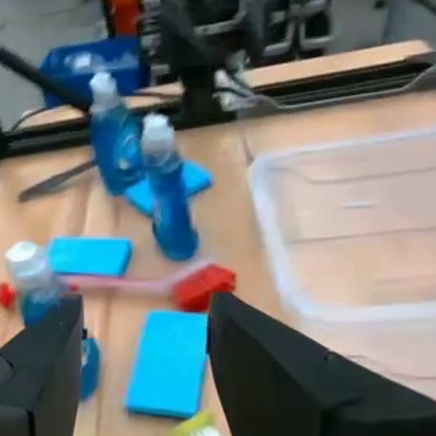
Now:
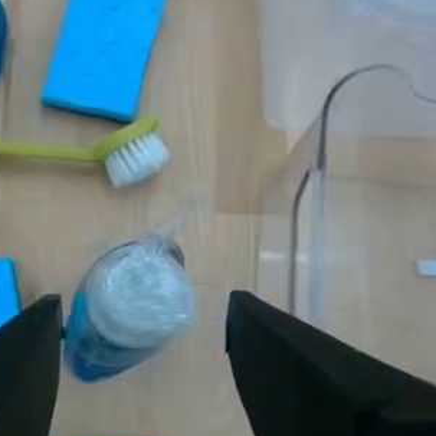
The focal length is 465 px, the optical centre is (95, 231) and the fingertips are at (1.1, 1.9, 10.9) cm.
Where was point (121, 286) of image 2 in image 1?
out of view
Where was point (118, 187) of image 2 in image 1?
out of view
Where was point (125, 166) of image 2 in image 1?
out of view
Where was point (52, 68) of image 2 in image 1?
[132, 381]
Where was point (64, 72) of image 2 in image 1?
[140, 383]
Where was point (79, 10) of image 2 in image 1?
[149, 340]
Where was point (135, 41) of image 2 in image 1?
[190, 355]
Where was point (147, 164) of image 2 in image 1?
out of view
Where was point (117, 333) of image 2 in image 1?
out of view
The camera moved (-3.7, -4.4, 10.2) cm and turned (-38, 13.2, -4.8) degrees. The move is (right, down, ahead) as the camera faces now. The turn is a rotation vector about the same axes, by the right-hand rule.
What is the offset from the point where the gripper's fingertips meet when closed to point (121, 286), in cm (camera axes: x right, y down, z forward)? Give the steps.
In image 1: out of view, so can't triangulate
Depth by eye ≈ 13.0 cm
Right of the camera = (x - centre x) * depth / focal length = (121 - 95) * 13.0 / 465 = 0.7 cm
Down from the camera = (y - centre y) * depth / focal length = (286 - 231) * 13.0 / 465 = 1.5 cm
From the fingertips = (right, down, depth) - fingertips = (0.7, 1.5, 13.0) - (1.1, 1.9, 10.9) = (-0.4, -0.4, 2.1) cm
Between the fingers? no
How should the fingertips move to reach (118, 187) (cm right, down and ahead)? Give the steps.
In image 1: out of view, so can't triangulate
Depth by eye ≈ 29.1 cm
Right of the camera = (x - centre x) * depth / focal length = (118 - 95) * 29.1 / 465 = 1.4 cm
Down from the camera = (y - centre y) * depth / focal length = (187 - 231) * 29.1 / 465 = -2.8 cm
From the fingertips = (right, down, depth) - fingertips = (1.4, -2.8, 29.1) - (1.1, 1.9, 10.9) = (0.3, -4.7, 18.2) cm
Between the fingers? no
